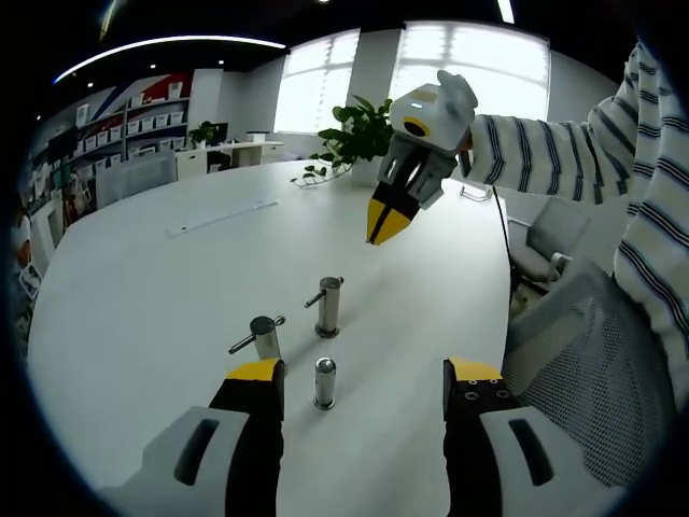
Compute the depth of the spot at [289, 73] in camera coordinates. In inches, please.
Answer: 114.6
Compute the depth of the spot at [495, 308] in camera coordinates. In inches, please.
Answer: 12.3
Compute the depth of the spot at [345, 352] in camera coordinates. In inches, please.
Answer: 8.6
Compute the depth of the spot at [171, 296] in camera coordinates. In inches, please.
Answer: 8.8
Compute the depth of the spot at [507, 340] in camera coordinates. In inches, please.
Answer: 10.8
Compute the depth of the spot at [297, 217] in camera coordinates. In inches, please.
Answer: 19.4
